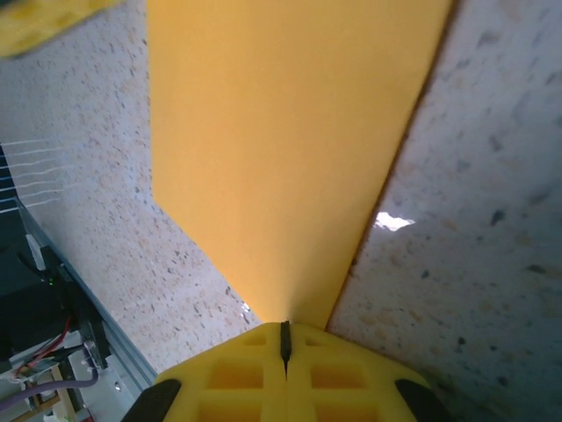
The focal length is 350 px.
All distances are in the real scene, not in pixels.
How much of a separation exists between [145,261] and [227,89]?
0.394ft

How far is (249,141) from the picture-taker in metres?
0.089

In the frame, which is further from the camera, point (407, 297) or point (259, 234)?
point (259, 234)

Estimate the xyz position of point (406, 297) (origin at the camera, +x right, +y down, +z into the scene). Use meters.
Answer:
(0.025, 0.017, 0.068)

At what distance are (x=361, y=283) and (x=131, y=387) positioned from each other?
304 mm

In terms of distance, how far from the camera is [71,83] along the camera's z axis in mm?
184

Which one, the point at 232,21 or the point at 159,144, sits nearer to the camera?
the point at 232,21

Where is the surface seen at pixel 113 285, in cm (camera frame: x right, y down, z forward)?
(-12.1, 5.1, 24.6)

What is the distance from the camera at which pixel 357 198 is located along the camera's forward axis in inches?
2.74

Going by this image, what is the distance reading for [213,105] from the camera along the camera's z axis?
3.79 inches

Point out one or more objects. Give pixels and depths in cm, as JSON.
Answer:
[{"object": "paper", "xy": [281, 149], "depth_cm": 8.2}]

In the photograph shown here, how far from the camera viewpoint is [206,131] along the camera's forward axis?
10.3 cm

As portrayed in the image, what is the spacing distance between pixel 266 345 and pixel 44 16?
9.6 centimetres

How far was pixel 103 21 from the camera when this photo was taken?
13.2 cm

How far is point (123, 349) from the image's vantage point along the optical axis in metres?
0.289

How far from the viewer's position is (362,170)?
0.220 ft

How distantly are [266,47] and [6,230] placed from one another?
715 mm

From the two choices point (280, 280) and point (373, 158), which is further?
point (280, 280)
